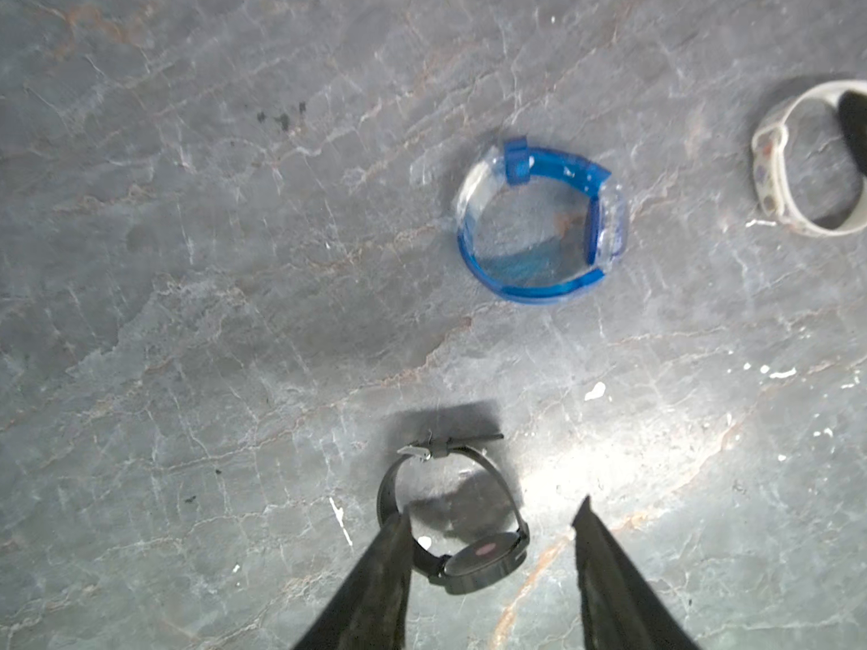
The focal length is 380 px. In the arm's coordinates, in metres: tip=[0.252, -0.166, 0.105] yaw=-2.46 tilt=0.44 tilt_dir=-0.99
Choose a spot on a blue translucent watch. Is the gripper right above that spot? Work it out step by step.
Blue translucent watch: pixel (511, 163)
Where the gripper would land: (482, 413)
Offset right in the picture ≈ 0.013 m
Offset up in the picture ≈ 0.112 m
Picture right, in the arm's axes = (cos(yaw), sin(yaw)) = (cos(-2.46), sin(-2.46)) = (-0.777, -0.630)
Picture up, in the arm's axes = (-sin(yaw), cos(yaw)) = (0.630, -0.777)
Move = offset right * picture right + offset up * picture up = 0.013 * (-0.777, -0.630) + 0.112 * (0.630, -0.777) = (0.060, -0.095) m
New position = tip + move = (0.252, -0.166) + (0.060, -0.095) = (0.312, -0.261) m
Length of the move = sqrt(0.060^2 + (-0.095)^2) = 0.112 m
Lined up (within 0.02 m)? 0.112 >= 0.02, so no
